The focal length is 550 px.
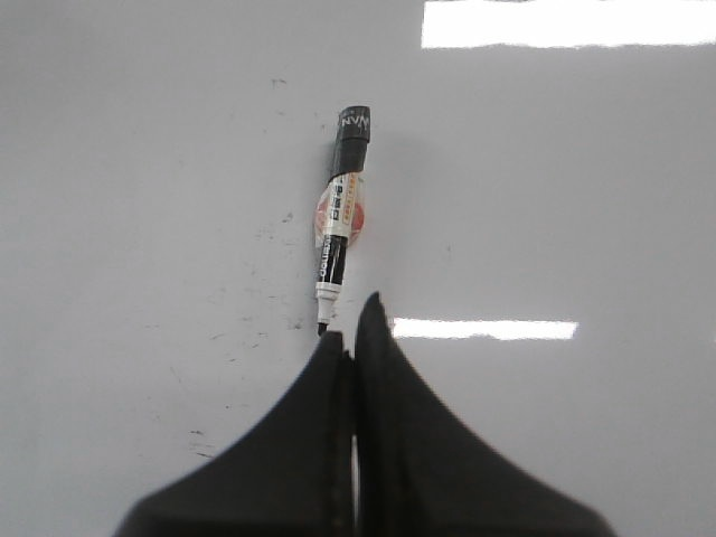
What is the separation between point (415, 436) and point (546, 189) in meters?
0.299

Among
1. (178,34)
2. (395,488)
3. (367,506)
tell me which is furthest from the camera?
(178,34)

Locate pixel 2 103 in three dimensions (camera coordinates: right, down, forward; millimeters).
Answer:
(-232, -91, 360)

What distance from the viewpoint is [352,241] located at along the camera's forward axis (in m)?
0.338

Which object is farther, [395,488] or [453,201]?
[453,201]

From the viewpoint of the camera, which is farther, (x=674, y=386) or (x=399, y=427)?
(x=674, y=386)

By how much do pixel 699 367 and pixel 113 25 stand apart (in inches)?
16.86

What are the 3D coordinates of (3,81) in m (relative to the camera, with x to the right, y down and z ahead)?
(-0.234, -0.107, 0.364)

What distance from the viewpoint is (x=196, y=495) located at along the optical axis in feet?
0.199

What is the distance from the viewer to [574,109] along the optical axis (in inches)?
14.08

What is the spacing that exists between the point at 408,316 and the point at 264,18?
0.220m

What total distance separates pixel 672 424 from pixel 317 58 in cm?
31.2

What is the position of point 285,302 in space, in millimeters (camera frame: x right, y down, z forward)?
(-44, 36, 333)

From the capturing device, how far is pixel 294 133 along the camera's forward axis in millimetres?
355

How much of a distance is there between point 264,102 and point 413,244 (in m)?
0.134

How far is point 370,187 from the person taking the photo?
1.143ft

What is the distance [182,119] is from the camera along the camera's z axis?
14.05 inches

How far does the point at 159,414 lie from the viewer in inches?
12.55

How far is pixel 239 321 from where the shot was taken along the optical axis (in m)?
0.330

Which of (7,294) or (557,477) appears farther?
(7,294)

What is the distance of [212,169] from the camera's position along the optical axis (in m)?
0.350

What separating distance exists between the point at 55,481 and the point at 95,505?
1.06 inches

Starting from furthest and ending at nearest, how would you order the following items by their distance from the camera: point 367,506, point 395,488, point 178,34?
point 178,34
point 367,506
point 395,488
